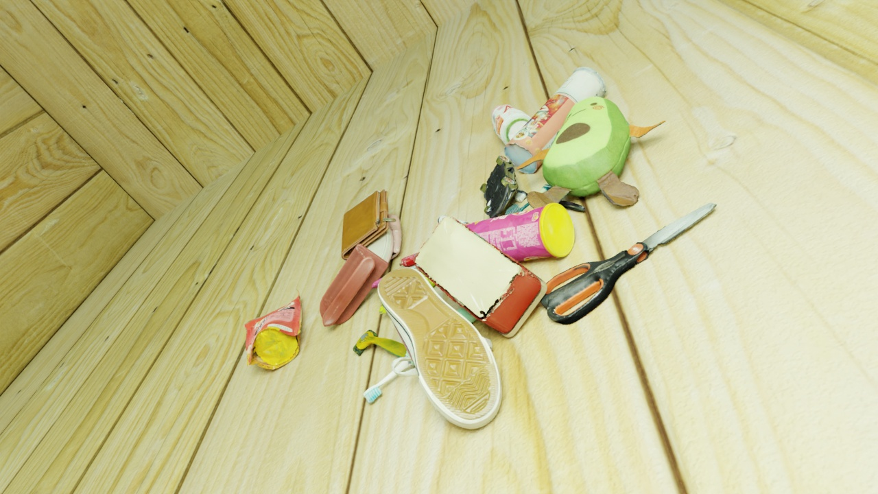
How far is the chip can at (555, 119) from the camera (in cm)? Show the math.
Edge pixels: (506, 157), (598, 73)
True size across the view ≈ 21.8 cm
Size in pixels = sqrt((598 - 506)^2 + (157 - 73)^2) = 125 px
Focal length ≈ 630 px
Distance from the camera = focal length * true size / size in pixels = 630 * 21.8 / 125 = 109.9 cm
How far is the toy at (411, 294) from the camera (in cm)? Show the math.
Edge pixels: (377, 291), (437, 291)
True size across the view ≈ 9.3 cm
Size in pixels = 437 - 377 = 60 px
Distance from the camera = focal length * true size / size in pixels = 630 * 9.3 / 60 = 97.7 cm
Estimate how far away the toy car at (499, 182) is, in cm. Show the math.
Edge pixels: (513, 164), (485, 212)
True size across the view ≈ 9.2 cm
Size in pixels = sqrt((513 - 485)^2 + (212 - 164)^2) = 56 px
Distance from the camera = focal length * true size / size in pixels = 630 * 9.2 / 56 = 103.5 cm
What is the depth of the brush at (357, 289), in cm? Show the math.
Edge pixels: (374, 253), (325, 326)
True size across the view ≈ 14.7 cm
Size in pixels = sqrt((374 - 325)^2 + (326 - 253)^2) = 88 px
Distance from the camera = focal length * true size / size in pixels = 630 * 14.7 / 88 = 105.2 cm
